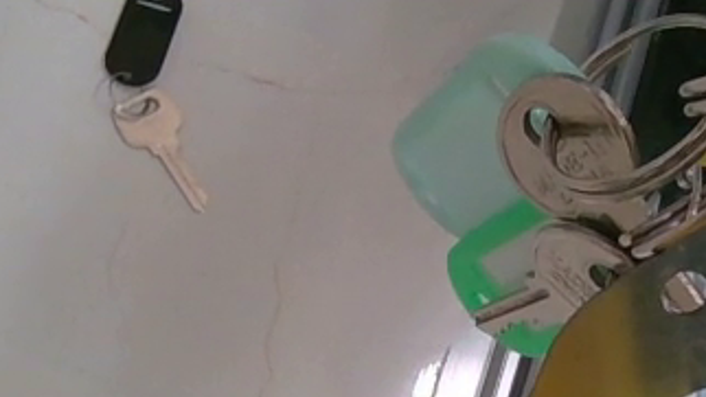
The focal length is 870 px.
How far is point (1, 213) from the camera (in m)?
0.320
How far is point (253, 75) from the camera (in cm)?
36.9
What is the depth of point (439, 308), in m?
0.387
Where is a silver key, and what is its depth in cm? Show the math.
Pixel: (147, 119)
Opposite edges: (136, 97), (191, 207)
Size in the image = sqrt((191 - 136)^2 + (207 - 97)^2) = 123 px
Real size: about 4.9 cm
Depth = focal length * real size / size in the image = 870 * 4.9 / 123 = 34.7 cm
